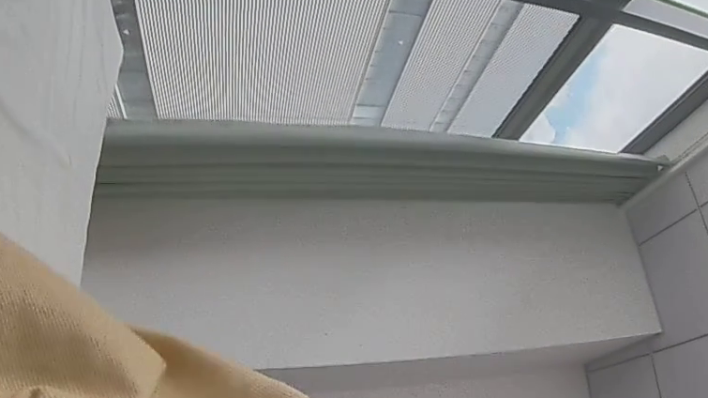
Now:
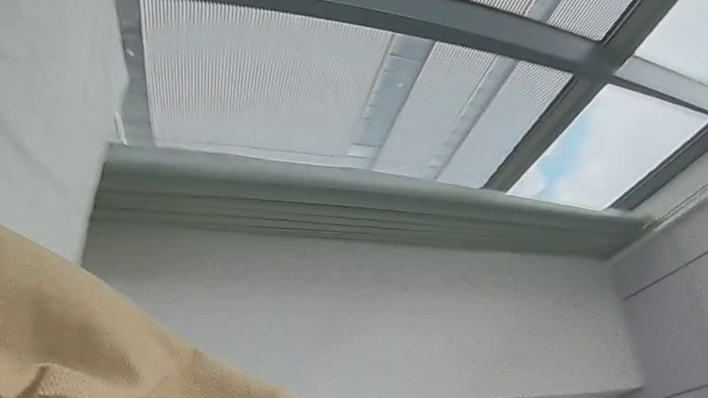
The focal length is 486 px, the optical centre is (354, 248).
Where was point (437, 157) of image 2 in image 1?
[445, 110]
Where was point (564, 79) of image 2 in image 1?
[571, 20]
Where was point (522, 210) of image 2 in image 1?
[534, 158]
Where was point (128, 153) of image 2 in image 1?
[130, 127]
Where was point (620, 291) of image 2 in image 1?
[635, 236]
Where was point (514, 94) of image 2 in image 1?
[519, 40]
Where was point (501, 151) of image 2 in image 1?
[509, 98]
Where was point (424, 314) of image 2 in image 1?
[439, 269]
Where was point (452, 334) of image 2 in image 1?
[468, 288]
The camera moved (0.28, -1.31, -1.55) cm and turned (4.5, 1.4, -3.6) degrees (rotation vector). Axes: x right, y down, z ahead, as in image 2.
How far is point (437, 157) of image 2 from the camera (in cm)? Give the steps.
Same point in image 1: (445, 110)
Lens distortion: small
Without the rotation = (445, 110) rotated by (-4.5, -1.4, 3.6) degrees = (438, 156)
Shift in x = 438 − 437 = 1 px, too small to triangulate
Estimated depth ≈ 201.6 cm
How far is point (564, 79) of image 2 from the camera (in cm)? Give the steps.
Same point in image 1: (571, 20)
Lens distortion: too large to triangulate
Estimated depth ≈ 167.2 cm
